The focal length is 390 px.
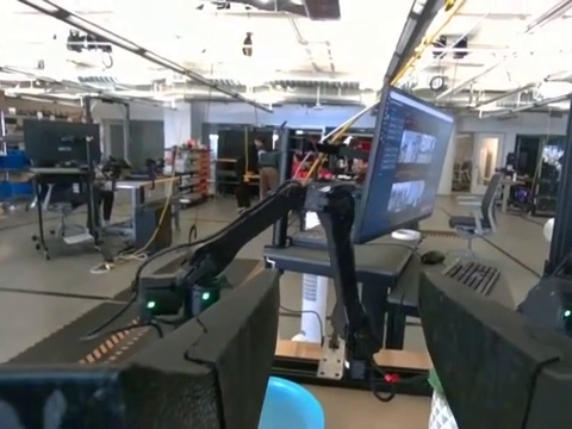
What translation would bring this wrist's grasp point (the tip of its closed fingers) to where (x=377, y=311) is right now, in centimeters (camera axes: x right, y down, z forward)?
(26.3, 27.9, 105.8)

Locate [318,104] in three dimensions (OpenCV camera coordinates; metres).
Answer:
(0.516, -1.699, 5.948)

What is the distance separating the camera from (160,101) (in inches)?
242.32

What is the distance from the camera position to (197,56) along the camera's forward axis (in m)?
5.867

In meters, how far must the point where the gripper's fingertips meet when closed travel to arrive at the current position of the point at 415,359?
0.859

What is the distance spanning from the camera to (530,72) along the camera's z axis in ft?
17.101

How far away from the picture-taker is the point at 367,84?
580.3 centimetres

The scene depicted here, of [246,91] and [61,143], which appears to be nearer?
[61,143]

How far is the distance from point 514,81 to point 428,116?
17.254ft

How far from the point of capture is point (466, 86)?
5.500 meters

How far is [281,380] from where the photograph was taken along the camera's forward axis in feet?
2.467

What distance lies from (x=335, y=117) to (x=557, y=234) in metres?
5.580

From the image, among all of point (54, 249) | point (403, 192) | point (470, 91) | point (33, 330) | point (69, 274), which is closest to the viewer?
point (403, 192)

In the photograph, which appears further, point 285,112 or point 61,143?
point 285,112

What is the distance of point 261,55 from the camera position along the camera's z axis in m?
5.913

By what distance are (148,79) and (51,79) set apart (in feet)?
4.454

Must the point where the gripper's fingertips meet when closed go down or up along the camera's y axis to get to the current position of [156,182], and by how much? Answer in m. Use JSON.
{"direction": "up", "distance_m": 0.446}

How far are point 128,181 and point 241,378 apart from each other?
5.421m

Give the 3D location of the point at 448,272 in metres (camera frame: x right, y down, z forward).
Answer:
(0.534, 0.190, 1.226)

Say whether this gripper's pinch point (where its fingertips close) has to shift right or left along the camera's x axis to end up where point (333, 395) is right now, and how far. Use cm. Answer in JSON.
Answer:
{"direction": "right", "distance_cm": 7.6}

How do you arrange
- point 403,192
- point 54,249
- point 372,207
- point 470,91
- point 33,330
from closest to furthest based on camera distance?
1. point 372,207
2. point 403,192
3. point 33,330
4. point 54,249
5. point 470,91

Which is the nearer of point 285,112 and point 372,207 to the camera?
point 372,207

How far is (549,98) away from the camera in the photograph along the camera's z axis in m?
5.263

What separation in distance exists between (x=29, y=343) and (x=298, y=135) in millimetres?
2503

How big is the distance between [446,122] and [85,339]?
250.8 centimetres

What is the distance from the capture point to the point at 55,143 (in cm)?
433.7

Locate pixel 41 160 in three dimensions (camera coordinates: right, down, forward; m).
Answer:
(-2.602, -0.577, 4.293)
